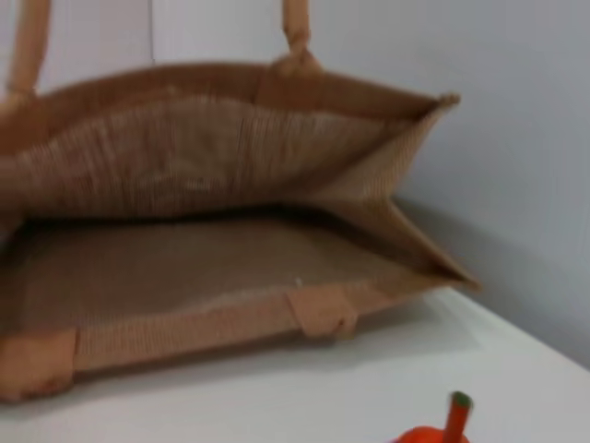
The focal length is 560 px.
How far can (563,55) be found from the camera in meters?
0.336

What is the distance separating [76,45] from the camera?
2.921 ft

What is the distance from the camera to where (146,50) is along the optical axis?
905 mm

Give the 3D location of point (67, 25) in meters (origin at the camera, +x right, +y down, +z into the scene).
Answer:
(-0.362, -0.306, 0.874)

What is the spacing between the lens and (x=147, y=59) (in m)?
0.909

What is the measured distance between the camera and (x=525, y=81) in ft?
1.183

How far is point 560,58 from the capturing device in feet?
1.112

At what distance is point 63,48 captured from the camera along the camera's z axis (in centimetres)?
88.4

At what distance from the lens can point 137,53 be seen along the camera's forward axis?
0.905 meters

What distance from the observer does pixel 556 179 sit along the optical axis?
0.352m
